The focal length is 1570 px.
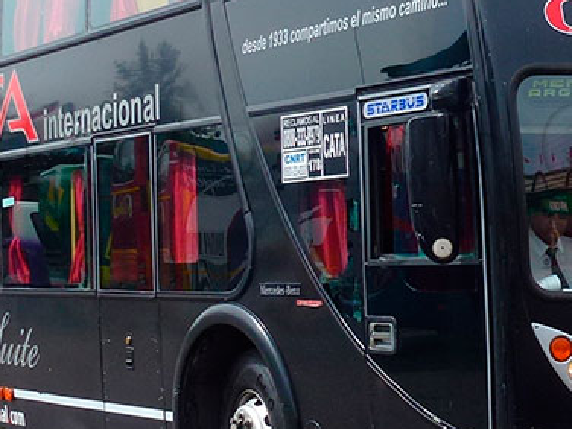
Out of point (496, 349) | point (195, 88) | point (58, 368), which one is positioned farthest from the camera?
point (58, 368)

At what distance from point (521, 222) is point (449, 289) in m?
0.51

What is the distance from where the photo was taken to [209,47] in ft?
29.6

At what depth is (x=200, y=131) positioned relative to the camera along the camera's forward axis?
912 centimetres

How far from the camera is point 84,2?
34.8 ft

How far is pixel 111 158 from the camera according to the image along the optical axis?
1019 centimetres

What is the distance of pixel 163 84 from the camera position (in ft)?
31.2

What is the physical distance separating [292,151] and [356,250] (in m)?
0.80

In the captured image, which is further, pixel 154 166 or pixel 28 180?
pixel 28 180

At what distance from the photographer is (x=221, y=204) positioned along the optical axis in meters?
8.91

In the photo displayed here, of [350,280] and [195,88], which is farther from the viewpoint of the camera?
[195,88]

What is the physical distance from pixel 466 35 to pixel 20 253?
18.0 feet

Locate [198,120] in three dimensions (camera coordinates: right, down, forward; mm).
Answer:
(-509, -544, 9125)

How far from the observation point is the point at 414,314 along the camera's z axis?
286 inches

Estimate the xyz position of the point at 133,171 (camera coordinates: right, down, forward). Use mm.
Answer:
(-963, -274, 9921)

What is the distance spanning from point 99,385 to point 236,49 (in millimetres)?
2757

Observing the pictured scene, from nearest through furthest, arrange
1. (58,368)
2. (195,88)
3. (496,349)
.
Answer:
1. (496,349)
2. (195,88)
3. (58,368)

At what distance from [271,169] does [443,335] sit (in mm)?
1741

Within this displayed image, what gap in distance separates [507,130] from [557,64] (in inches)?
15.6

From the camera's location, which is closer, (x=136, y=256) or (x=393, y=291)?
(x=393, y=291)

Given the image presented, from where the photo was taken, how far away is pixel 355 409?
772cm

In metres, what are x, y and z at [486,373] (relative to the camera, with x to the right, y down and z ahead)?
(0.87, 0.69, 6.79)

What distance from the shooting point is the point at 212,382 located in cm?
924
